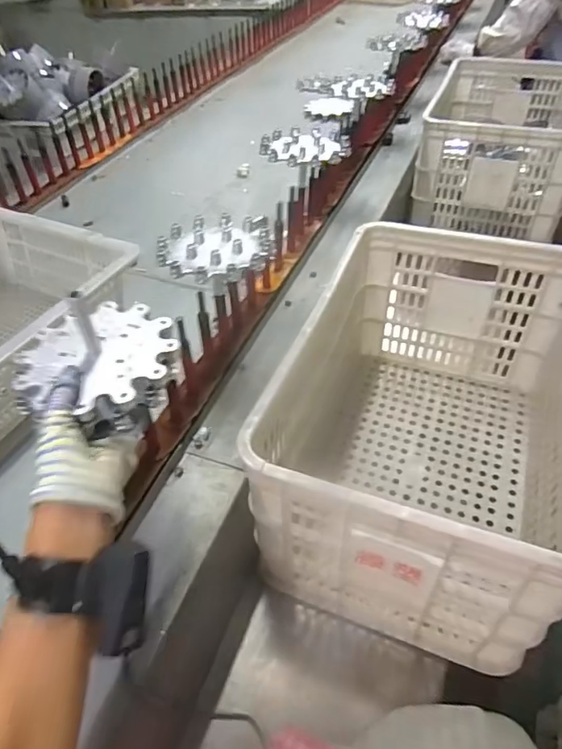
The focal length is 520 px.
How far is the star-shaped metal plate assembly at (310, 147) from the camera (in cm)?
88.0
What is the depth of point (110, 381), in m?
0.461
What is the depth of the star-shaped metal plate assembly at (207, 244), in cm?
68.2
